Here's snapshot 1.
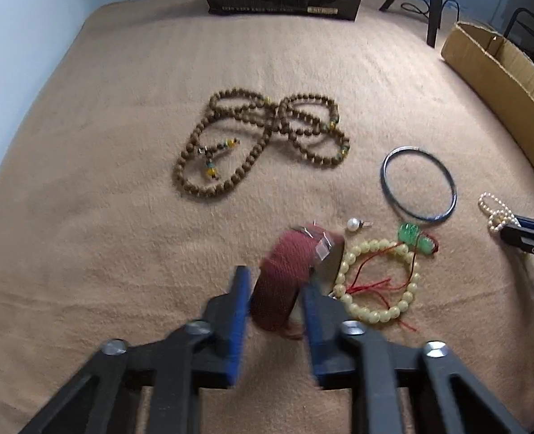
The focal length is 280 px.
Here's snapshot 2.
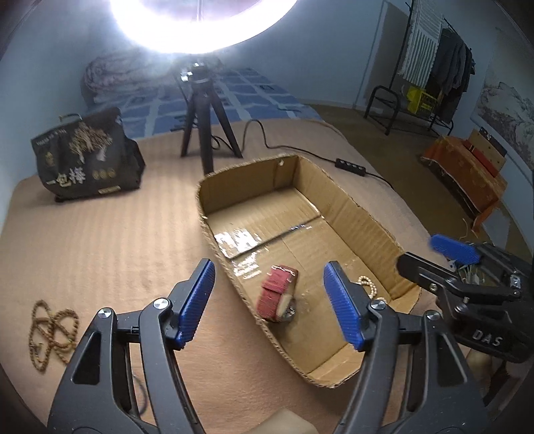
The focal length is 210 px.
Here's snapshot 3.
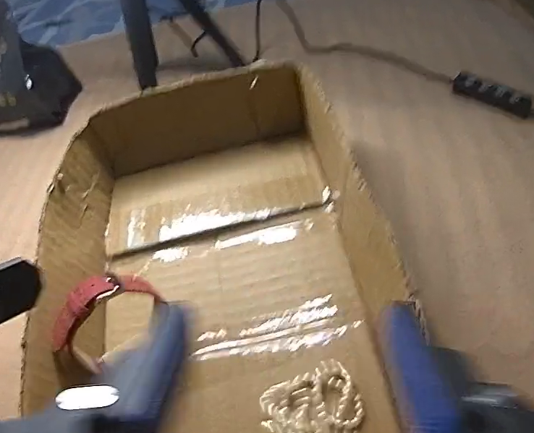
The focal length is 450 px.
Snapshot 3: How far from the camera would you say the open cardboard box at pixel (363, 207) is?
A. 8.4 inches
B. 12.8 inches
A
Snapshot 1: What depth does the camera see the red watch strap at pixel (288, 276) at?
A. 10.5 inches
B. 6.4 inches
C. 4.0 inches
C
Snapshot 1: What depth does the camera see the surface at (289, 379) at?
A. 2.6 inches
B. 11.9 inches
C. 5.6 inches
C
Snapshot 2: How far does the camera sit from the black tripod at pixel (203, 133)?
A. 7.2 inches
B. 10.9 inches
B
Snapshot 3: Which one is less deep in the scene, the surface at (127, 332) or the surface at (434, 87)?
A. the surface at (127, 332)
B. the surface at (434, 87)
A
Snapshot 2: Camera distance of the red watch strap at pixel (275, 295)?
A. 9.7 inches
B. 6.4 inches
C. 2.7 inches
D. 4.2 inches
B
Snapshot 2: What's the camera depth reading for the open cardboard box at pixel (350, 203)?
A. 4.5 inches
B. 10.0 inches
B
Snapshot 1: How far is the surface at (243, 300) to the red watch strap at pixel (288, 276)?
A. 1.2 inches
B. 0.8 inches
B
